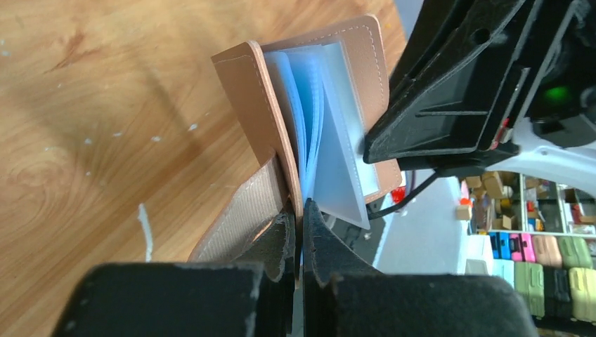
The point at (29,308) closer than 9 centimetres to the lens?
no
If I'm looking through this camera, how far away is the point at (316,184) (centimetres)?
It's roughly 14.4 centimetres from the lens.
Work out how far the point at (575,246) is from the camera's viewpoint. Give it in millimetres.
3439 millimetres.
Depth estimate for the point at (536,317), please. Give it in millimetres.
The camera is 3413 millimetres from the point at (536,317).
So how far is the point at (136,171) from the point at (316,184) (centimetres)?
Looks like 10.1 centimetres.
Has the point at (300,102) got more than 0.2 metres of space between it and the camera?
no
